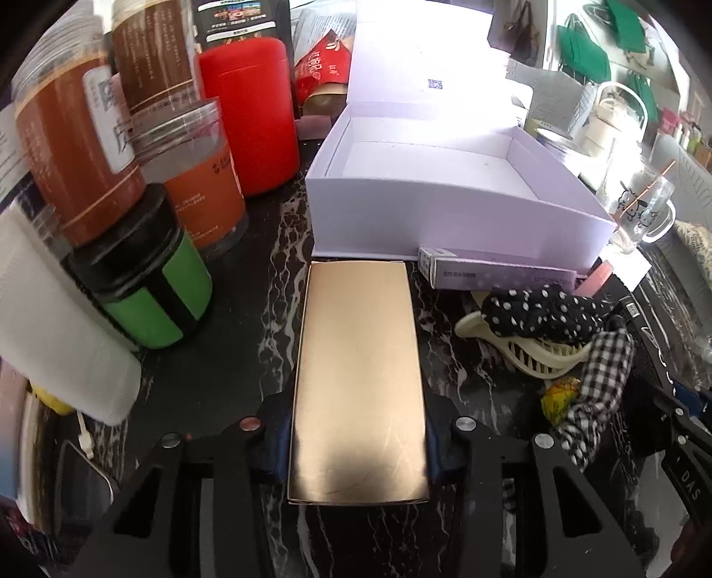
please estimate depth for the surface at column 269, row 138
0.201 meters.
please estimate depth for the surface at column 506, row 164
0.283 meters.
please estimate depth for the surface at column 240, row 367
0.134 meters.
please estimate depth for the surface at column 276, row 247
0.191 meters.
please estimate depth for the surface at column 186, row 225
0.154 meters.
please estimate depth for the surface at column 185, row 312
0.134 meters.
